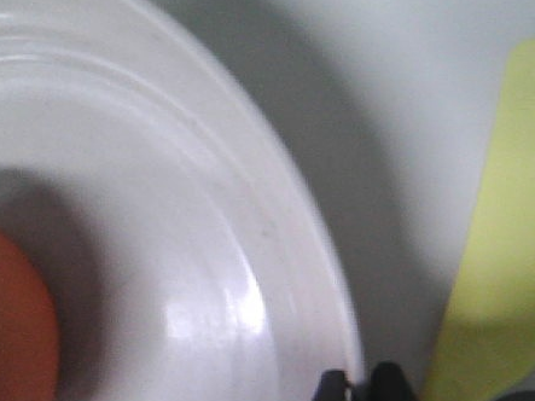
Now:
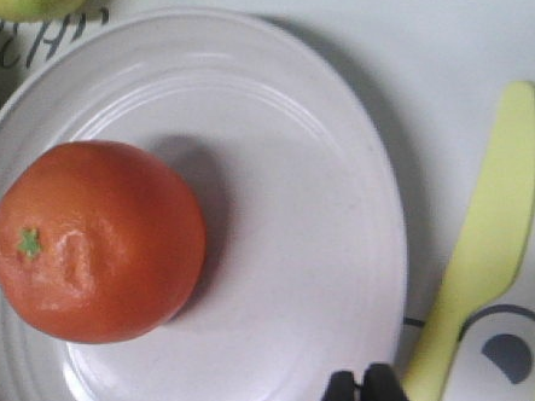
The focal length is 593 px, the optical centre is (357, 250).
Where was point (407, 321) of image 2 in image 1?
out of view
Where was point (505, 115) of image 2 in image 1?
[520, 93]
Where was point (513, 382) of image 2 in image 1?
out of view
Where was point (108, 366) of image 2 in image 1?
out of view
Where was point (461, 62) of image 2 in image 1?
[450, 15]
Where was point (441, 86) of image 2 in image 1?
[421, 55]
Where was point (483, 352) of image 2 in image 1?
out of view
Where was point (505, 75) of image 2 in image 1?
[517, 30]
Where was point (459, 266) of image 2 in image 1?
[461, 331]
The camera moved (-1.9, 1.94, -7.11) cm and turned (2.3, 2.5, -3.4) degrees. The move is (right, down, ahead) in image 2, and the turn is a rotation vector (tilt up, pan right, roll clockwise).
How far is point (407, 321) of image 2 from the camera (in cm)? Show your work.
In image 1: out of view, so can't triangulate
Estimated depth ~ 21.1 cm
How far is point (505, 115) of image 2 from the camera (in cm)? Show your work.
In image 1: (520, 93)
Lens distortion: small
Without the rotation = (520, 93) rotated by (-2.3, -2.5, 3.4) degrees = (499, 129)
Disparity in y = 129 - 115 = 14 px
Pixels from centre = 129 - 250 = -121 px
Depth = (focal length * move down - pixels from centre * move ahead) / disparity = (593 * 1.94 - (-121) * (-7.11)) / 14 = (1150.42 - 860.31) / 14 = 290.11 / 14 = 20.7 cm
